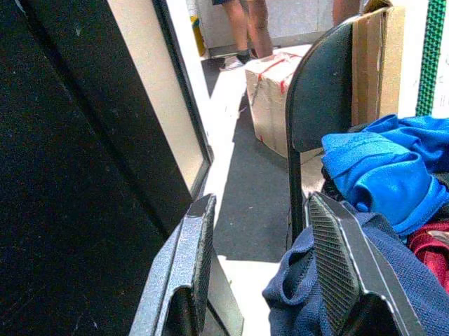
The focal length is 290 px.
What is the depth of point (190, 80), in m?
1.04
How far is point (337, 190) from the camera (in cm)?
24.6
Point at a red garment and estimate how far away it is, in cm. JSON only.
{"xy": [431, 251], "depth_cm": 21.3}
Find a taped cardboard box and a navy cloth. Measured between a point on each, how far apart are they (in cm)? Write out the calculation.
Taped cardboard box: pixel (270, 73), depth ≈ 102.0 cm
Navy cloth: pixel (379, 166), depth ≈ 22.8 cm
Offset across the image ≈ 33.8 cm
Depth offset = 102.0 − 22.8 = 79.2 cm
Distance = √(offset across the image² + depth offset²) = √(33.8² + 79.2²) = 86.1 cm
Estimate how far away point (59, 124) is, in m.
0.19
